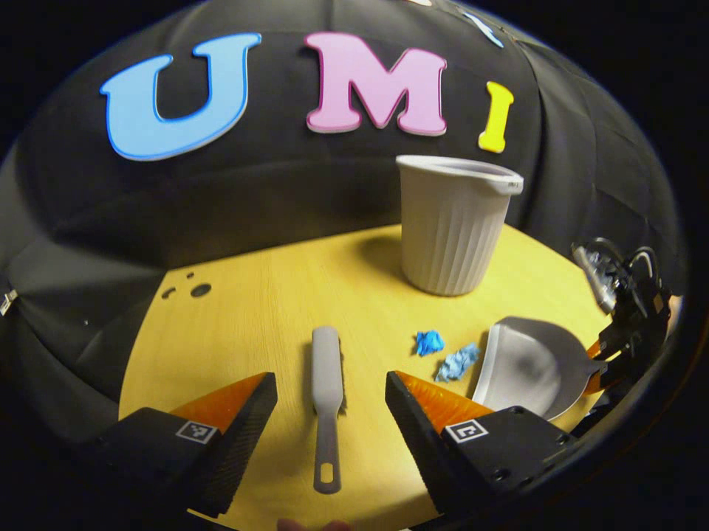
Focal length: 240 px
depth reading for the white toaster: Not in this picture
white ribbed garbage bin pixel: x=453, y=225
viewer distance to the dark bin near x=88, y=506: Not in frame
